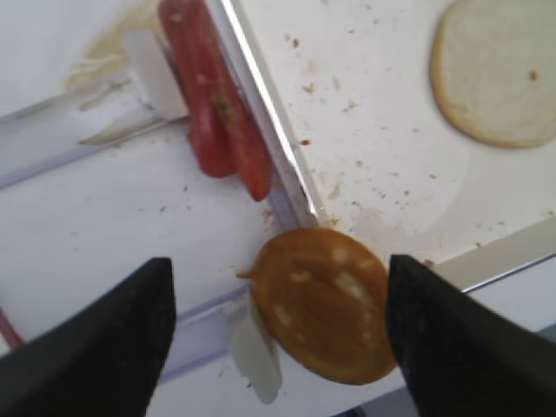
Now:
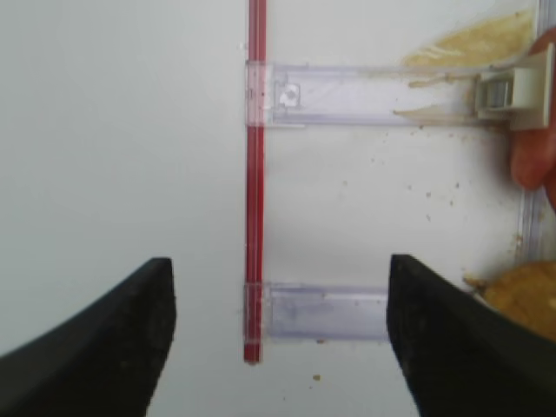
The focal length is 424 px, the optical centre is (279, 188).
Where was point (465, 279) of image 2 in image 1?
[237, 274]
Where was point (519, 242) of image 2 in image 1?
[271, 217]
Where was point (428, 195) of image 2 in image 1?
[163, 209]
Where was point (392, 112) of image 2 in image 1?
[77, 143]
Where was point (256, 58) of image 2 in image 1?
out of view
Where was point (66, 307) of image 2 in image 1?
out of view
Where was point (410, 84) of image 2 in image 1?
[81, 108]
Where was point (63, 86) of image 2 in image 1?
out of view
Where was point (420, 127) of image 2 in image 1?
[117, 146]
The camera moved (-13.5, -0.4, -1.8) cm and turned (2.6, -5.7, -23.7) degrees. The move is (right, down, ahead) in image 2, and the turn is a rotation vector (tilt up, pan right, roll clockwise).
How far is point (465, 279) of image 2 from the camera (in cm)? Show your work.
In image 1: (237, 274)
Lens distortion: small
Corrected for the turn = (237, 274) rotated by (-2.6, 5.7, 23.7) degrees = (243, 277)
Shift in x = 243 - 465 = -222 px
Pixels from centre = 243 - 279 = -36 px
Depth = (focal length * move right - pixels from centre * move ahead) / shift = (424 * (-13.5) - (-36) * (-1.8)) / (-222) = (-5724 - 64.8) / (-222) = -5788.8 / (-222) = 26.1 cm
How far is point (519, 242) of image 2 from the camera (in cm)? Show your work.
In image 1: (271, 217)
Lens distortion: small
Corrected for the turn = (271, 217) rotated by (-2.6, 5.7, 23.7) degrees = (297, 239)
Shift in x = 297 - 519 = -222 px
Pixels from centre = 297 - 279 = 18 px
Depth = (focal length * move right - pixels from centre * move ahead) / shift = (424 * (-13.5) - 18 * (-1.8)) / (-222) = (-5724 - (-32.4)) / (-222) = -5691.6 / (-222) = 25.6 cm
